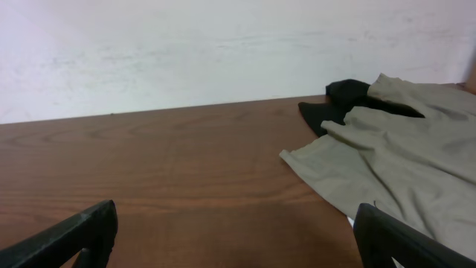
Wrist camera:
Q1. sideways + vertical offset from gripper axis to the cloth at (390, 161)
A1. right 19.3 centimetres, down 8.6 centimetres

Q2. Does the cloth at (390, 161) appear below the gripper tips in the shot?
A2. no

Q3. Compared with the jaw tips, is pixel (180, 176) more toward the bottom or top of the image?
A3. top

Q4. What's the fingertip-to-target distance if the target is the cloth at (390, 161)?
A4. 28.3 centimetres

